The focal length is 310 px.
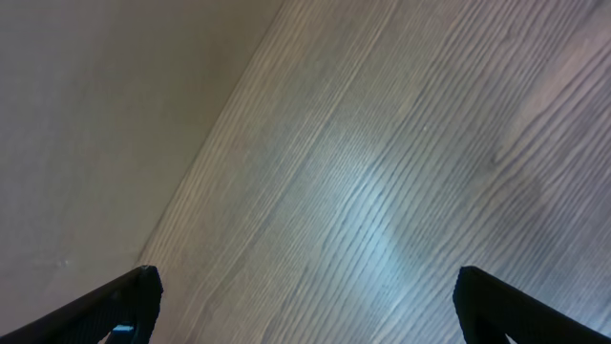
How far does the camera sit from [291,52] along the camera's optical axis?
1.542ft

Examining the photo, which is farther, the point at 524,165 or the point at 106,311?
the point at 524,165

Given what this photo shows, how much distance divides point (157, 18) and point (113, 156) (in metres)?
0.177

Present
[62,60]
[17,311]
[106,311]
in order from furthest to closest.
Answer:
[17,311] > [62,60] > [106,311]

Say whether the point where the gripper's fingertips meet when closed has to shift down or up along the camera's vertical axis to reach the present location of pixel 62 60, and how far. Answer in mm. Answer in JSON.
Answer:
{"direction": "up", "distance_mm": 140}

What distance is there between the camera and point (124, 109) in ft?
1.216

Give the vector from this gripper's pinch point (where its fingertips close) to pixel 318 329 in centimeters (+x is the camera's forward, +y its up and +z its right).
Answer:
(32.0, -17.8, 2.1)

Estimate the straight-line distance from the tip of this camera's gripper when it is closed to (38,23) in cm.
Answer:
32.7

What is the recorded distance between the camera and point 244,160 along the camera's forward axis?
1.574 ft

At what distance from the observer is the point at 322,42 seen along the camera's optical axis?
1.488ft

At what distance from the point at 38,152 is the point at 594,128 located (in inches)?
23.25

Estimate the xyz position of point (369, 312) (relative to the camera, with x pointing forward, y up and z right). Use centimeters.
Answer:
(39.5, -18.2, 8.6)

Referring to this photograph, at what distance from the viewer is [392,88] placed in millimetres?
412

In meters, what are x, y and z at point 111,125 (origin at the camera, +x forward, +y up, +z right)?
(0.367, 0.054, -0.229)

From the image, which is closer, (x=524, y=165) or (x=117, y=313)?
(x=117, y=313)

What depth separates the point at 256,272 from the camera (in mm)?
455

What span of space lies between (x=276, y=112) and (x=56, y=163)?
0.911 ft

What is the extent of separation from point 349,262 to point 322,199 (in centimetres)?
9.1

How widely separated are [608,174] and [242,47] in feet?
1.572

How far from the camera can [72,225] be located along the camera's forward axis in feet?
1.297

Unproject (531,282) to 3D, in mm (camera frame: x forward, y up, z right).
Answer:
(338, -123, 252)

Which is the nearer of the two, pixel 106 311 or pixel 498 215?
pixel 106 311

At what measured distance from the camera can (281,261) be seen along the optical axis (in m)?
0.443

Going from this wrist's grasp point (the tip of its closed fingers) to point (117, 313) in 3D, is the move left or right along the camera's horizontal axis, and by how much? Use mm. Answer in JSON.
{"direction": "left", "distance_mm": 45}

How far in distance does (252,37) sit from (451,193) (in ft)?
1.181

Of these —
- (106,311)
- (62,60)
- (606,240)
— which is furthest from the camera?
(606,240)

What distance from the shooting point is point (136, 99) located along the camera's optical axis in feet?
1.231
